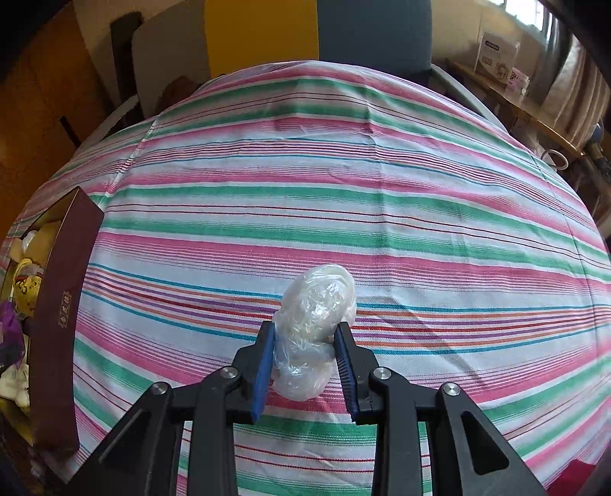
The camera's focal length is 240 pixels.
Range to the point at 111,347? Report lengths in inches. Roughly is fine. 5 inches or so.
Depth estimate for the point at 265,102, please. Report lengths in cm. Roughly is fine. The camera is 25 centimetres from the point at 265,102.
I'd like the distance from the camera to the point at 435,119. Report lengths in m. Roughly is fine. It's about 0.24 metres away.
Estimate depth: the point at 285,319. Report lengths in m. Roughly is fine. Depth: 0.12 metres.
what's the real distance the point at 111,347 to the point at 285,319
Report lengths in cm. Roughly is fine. Roughly 15 centimetres in a straight line.
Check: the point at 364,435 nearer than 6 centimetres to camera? no
